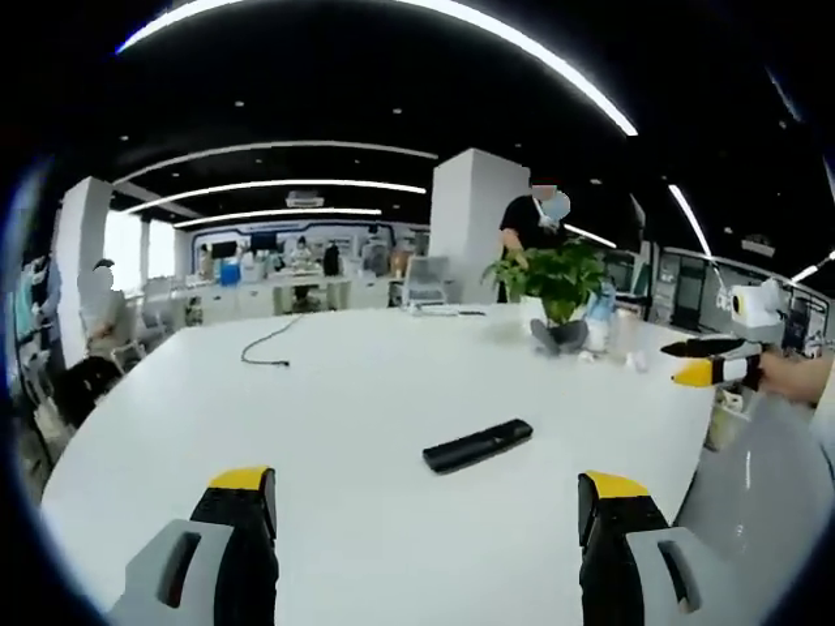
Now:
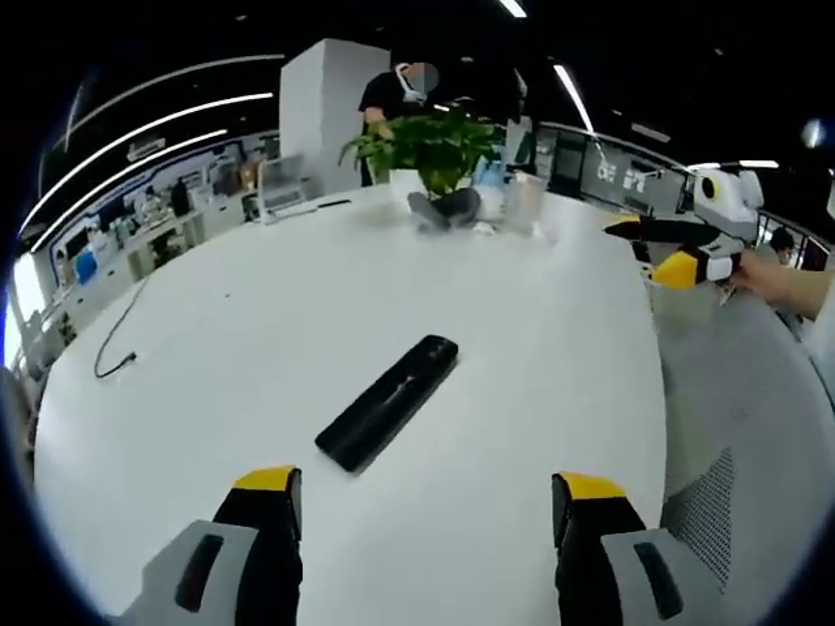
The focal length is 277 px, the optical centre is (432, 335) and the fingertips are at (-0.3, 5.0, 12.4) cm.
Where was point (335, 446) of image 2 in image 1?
[435, 456]
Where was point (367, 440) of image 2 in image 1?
[456, 461]
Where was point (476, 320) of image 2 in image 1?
[556, 418]
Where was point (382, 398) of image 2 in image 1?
[474, 443]
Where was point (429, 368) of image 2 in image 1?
[511, 437]
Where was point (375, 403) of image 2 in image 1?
[469, 444]
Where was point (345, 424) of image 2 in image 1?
[445, 448]
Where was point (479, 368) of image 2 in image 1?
[547, 446]
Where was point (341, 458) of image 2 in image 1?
[436, 463]
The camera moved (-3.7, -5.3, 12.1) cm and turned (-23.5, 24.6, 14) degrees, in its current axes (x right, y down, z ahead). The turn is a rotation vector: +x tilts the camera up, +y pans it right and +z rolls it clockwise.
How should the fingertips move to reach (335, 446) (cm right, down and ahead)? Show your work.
Match in image 1: (435, 456)
Lens distortion: small
Corrected for the turn = (435, 456) rotated by (23.5, -24.6, -14) degrees = (330, 349)
Parallax in y = 349 - 446 = -97 px
Pixels from centre = 349 - 335 = 14 px
Depth = (focal length × move down - pixels from centre × move ahead) / parallax = (277 × (-5.3) - 14 × 12.1) / (-97) = (-1468.1 - 169.4) / (-97) = -1637.5 / (-97) = 16.9 cm
Right of the camera ≈ -6.5 cm
Down from the camera ≈ 7.6 cm
From the fingertips = (right, down, depth) - fingertips = (-6.5, 7.6, 16.9) - (-0.3, 5.0, 12.4) = (-6.2, 2.6, 4.5) cm
Between the fingers? no
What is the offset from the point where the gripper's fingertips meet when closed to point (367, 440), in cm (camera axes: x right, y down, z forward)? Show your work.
Match in image 1: (456, 461)
Lens distortion: small
Corrected for the turn = (456, 461) rotated by (23.5, -24.6, -14) degrees = (351, 347)
Parallax in y = 347 - 440 = -93 px
Pixels from centre = 347 - 335 = 12 px
Depth = (focal length × move down - pixels from centre × move ahead) / parallax = (277 × (-5.3) - 12 × 12.1) / (-93) = (-1468.1 - 145.2) / (-93) = -1613.3 / (-93) = 17.3 cm
Right of the camera ≈ -4.4 cm
Down from the camera ≈ 7.1 cm
From the fingertips = (right, down, depth) - fingertips = (-4.4, 7.1, 17.3) - (-0.3, 5.0, 12.4) = (-4.1, 2.1, 4.9) cm
Between the fingers? no
